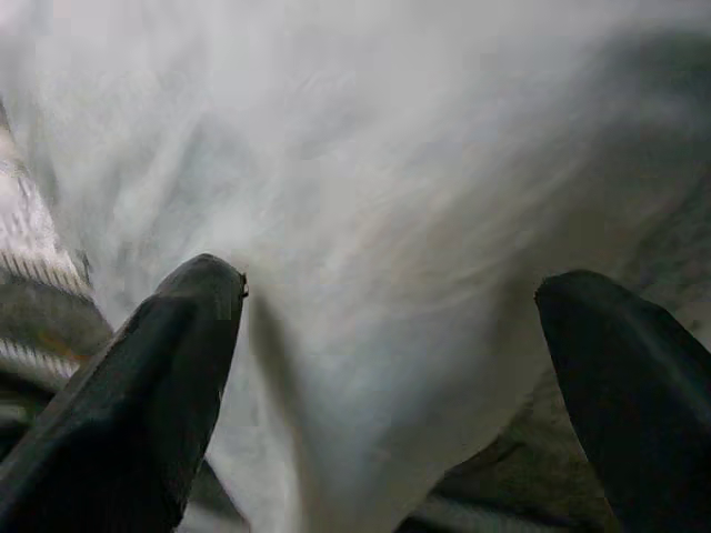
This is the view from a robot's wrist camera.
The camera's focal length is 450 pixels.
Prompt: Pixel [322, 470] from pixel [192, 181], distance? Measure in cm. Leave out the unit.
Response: 7.8

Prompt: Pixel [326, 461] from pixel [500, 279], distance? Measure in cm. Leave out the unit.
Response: 5.9

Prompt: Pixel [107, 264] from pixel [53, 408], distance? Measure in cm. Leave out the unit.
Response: 9.7

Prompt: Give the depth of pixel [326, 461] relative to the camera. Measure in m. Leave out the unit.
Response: 0.108

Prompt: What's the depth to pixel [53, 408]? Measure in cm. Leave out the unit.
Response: 5.8

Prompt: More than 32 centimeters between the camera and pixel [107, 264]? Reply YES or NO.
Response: NO

